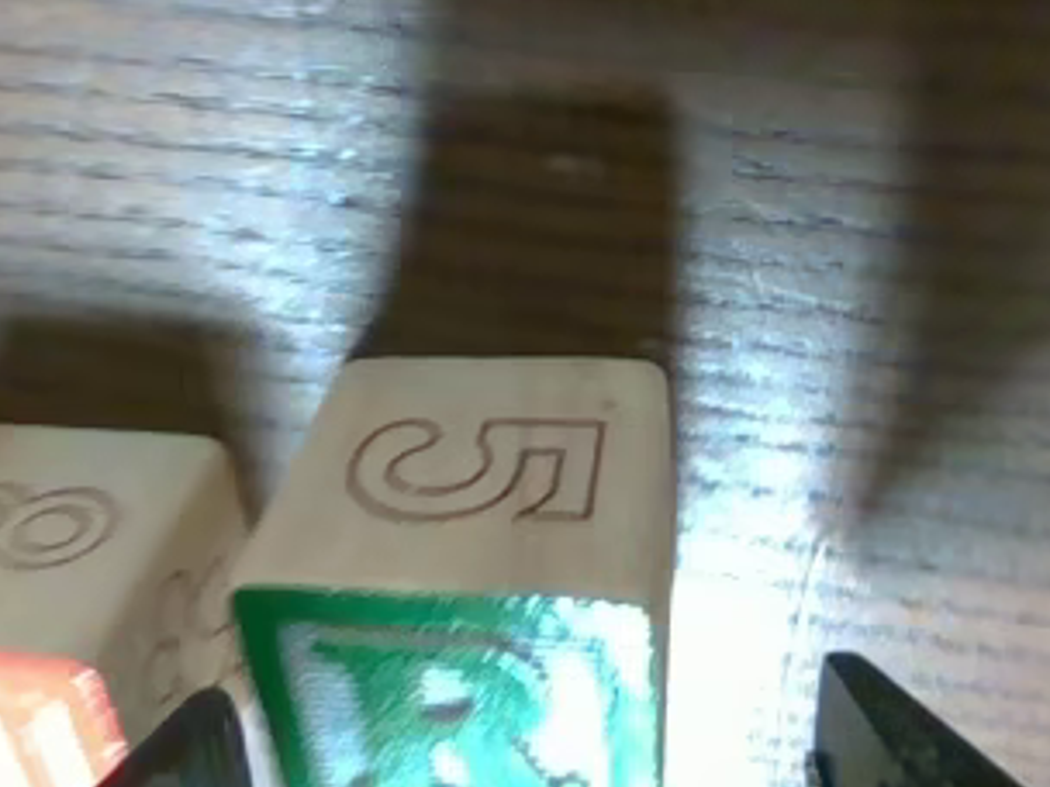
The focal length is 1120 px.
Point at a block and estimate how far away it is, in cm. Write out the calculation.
Pixel: (454, 571)
Edges: (235, 596), (663, 613)
Apparent span = √((663 - 235)² + (613 - 596)²) = 428 px
Physical span ≈ 3.0 cm
Distance from the camera = focal length · physical span / apparent span = 1120 · 3.0 / 428 = 7.9 cm
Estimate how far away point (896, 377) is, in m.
0.095
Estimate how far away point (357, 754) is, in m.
0.084
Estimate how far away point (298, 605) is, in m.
0.077
